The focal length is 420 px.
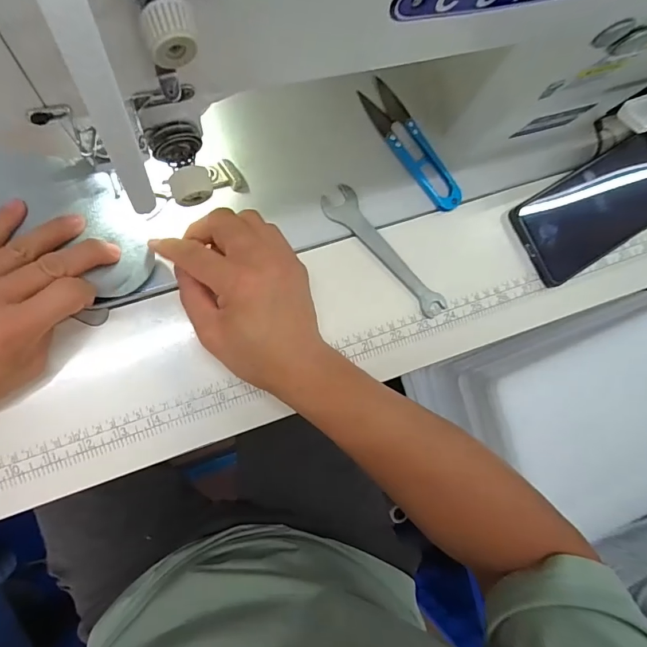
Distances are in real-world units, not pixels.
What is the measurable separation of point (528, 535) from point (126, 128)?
0.327 metres

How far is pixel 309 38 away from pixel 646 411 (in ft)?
2.356

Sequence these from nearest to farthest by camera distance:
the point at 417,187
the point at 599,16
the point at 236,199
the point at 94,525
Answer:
the point at 599,16 < the point at 236,199 < the point at 417,187 < the point at 94,525

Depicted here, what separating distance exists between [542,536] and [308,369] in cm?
19.7

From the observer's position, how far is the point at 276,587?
32.6 centimetres

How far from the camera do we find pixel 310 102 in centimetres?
35.5

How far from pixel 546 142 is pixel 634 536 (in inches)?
18.10

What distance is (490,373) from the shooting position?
0.502 m

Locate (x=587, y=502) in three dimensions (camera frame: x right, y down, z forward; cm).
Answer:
(45.4, 31.9, 75.9)

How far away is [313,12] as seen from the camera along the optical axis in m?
0.169

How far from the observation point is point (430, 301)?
0.362m

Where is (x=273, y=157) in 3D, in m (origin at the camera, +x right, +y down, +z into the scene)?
(-0.043, -0.129, 0.343)

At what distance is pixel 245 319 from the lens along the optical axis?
0.256m

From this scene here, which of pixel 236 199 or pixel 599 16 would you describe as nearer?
pixel 599 16

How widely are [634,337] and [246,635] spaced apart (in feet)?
2.176

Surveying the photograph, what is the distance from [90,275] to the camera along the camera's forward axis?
0.900ft

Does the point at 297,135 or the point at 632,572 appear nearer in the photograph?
the point at 297,135

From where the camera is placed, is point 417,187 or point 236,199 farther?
point 417,187

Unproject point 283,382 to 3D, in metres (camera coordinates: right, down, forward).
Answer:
(-0.029, 0.041, 0.277)

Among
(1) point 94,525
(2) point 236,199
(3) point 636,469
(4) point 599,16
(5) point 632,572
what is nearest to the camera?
(4) point 599,16

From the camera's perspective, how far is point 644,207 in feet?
1.332

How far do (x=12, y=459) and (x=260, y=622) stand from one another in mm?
223

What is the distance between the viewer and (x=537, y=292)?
39.6 centimetres
